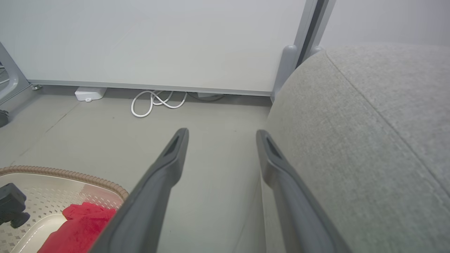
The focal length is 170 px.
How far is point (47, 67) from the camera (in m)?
0.574
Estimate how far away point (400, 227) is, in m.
0.080
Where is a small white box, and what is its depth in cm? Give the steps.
Position in the image: (88, 94)
Edge pixels: (75, 94), (103, 94)
Apparent size = 103 - 75 = 28 px
Physical size: about 9.9 cm
Distance from the camera = focal length * physical size / apparent size = 170 * 9.9 / 28 = 60.1 cm
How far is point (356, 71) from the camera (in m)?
0.162
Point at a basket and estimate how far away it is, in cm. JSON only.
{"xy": [55, 188], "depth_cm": 29.0}
